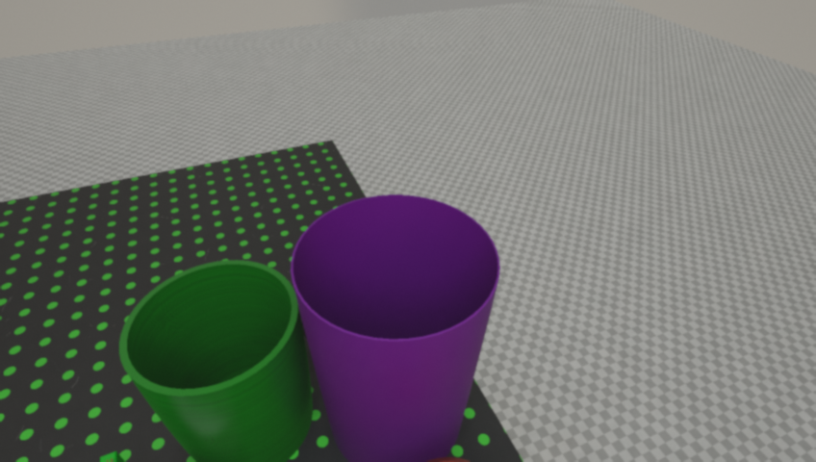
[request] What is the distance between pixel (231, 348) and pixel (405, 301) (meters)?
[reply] 0.168 m
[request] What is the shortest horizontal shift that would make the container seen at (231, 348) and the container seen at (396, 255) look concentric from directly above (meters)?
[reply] 0.130 m
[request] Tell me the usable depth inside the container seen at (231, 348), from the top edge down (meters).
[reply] 0.135 m
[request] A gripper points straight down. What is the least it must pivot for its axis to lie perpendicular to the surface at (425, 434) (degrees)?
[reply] 88 degrees
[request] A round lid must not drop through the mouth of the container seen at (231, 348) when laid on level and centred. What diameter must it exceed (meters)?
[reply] 0.110 m
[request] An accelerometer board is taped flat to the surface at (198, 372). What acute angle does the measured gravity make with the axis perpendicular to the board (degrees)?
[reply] 87 degrees
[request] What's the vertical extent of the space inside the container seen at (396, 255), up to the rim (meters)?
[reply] 0.197 m
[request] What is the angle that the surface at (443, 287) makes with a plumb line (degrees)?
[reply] 2 degrees
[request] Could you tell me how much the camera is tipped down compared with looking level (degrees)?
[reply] 41 degrees
